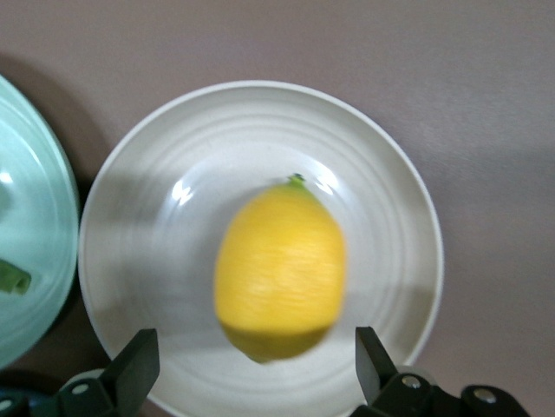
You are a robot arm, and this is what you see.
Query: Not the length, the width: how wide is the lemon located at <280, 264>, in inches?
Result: 2.5in.
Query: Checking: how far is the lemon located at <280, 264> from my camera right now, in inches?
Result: 5.1in.
